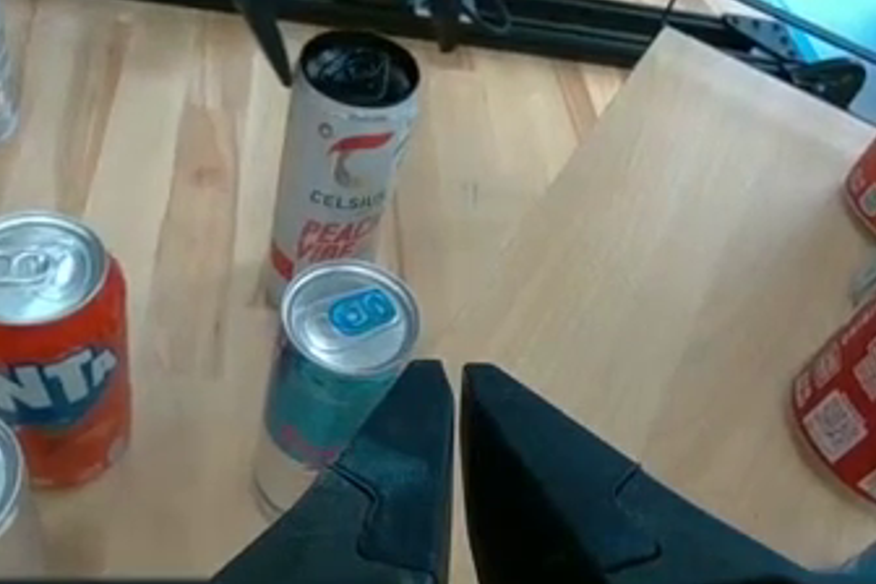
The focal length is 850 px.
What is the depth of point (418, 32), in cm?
66.9
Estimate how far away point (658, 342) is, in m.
0.312
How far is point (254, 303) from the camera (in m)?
0.470
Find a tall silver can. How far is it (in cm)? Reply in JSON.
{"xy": [353, 113], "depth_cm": 35.9}
